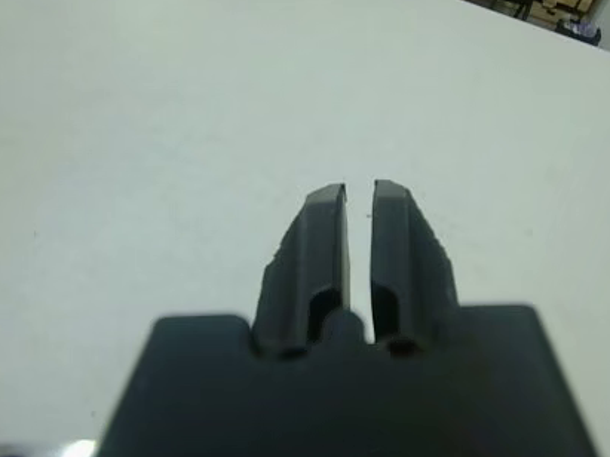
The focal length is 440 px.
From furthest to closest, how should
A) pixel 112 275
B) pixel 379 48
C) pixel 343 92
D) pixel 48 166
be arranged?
pixel 379 48 → pixel 343 92 → pixel 48 166 → pixel 112 275

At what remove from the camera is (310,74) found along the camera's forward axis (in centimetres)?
30.8

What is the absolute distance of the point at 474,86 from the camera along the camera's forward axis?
340 millimetres

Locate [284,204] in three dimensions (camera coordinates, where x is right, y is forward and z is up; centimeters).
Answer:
(-1.0, 21.2, 1.2)

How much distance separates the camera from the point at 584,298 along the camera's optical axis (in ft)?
0.652

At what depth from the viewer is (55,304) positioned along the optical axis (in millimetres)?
159

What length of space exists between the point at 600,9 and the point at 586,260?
231.9cm

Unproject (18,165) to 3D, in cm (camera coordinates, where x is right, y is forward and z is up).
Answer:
(-12.1, 20.1, 2.7)

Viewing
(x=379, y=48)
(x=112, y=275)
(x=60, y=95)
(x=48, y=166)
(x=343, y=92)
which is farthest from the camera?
(x=379, y=48)

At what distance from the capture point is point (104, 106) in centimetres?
24.2

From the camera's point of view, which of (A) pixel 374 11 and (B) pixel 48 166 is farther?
(A) pixel 374 11

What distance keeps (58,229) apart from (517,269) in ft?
0.654

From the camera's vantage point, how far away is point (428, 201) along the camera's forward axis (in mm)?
231

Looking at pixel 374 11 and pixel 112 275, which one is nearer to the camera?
pixel 112 275

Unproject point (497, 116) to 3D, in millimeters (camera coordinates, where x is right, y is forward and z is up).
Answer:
(144, 313, 84)

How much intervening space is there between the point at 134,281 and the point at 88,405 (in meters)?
0.045

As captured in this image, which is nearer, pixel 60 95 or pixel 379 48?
pixel 60 95

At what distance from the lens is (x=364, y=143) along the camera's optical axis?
0.851 feet

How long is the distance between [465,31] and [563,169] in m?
0.225

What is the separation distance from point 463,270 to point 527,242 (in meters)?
0.050

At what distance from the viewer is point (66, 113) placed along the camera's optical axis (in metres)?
0.232

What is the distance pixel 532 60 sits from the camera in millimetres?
409

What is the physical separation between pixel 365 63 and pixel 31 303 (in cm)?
27.4
